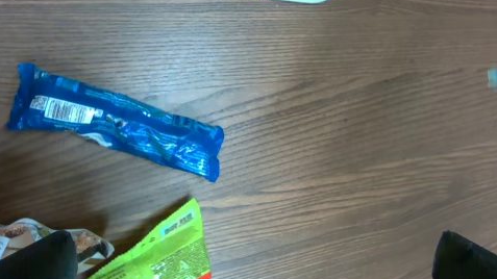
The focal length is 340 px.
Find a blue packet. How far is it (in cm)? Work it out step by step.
Position in the image: (61, 104)
Edge pixels: (16, 95), (220, 147)
Apparent size = √((220 - 16)² + (147 - 95)²) = 211 px
Real size ≈ 18.8 cm
Depth = focal length × real size / apparent size = 340 × 18.8 / 211 = 30.3 cm
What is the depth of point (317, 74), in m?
0.41
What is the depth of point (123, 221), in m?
0.34
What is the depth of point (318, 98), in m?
0.41
